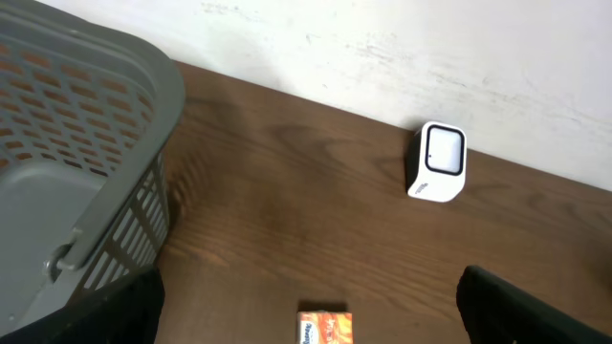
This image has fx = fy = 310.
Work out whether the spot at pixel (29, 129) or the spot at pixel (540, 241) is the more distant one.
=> The spot at pixel (540, 241)
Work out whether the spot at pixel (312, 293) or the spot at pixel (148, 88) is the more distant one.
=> The spot at pixel (312, 293)
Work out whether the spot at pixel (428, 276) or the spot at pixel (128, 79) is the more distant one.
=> The spot at pixel (428, 276)
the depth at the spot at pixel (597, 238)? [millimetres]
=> 614 millimeters
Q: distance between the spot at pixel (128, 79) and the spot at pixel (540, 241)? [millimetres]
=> 710 millimeters
